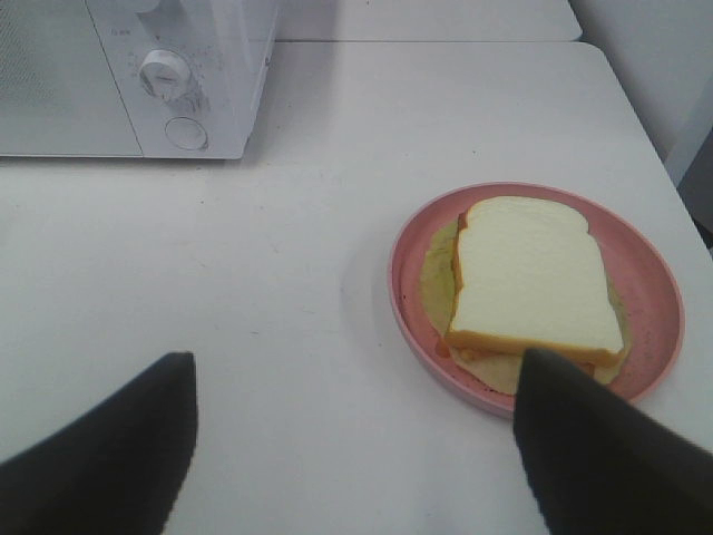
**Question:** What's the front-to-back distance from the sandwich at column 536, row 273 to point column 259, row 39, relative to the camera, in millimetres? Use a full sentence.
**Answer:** Along the viewing axis, point column 259, row 39 lies beyond the sandwich at column 536, row 273 by 198 mm.

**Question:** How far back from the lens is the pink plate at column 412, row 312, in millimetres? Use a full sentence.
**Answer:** Relative to the camera, the pink plate at column 412, row 312 sits at a depth of 408 mm.

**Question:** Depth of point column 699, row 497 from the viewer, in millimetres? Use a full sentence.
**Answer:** In this image, the depth of point column 699, row 497 is roughly 67 mm.

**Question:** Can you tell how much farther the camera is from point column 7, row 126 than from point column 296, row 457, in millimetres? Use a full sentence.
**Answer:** Relative to the camera, point column 7, row 126 is deeper than point column 296, row 457 by 150 mm.

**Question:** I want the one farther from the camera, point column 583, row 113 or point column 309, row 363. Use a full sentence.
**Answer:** Of point column 583, row 113 and point column 309, row 363, the camera is farther from point column 583, row 113.

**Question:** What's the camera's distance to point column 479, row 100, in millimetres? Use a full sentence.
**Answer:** The estimated depth of point column 479, row 100 from the camera is 611 mm.

